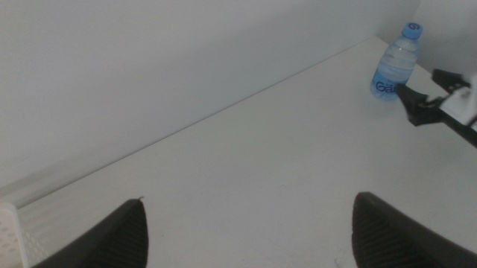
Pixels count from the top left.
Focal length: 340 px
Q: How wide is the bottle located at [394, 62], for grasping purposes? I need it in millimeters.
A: 64 millimeters.
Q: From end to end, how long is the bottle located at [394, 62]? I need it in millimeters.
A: 157 millimeters.
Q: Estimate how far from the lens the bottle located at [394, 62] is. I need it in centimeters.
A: 64.0 centimeters.
